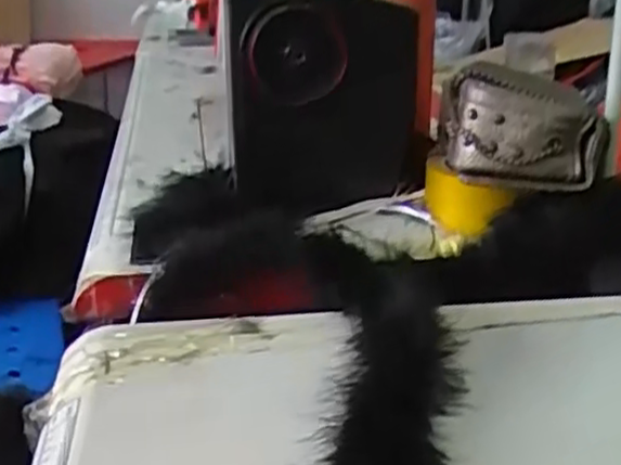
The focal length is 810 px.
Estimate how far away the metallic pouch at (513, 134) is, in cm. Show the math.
Edges: (437, 131), (609, 131)
Physical size ≈ 15.3 cm
Apparent size = 609 - 437 = 172 px
Depth = focal length · physical size / apparent size = 810 · 15.3 / 172 = 72.1 cm
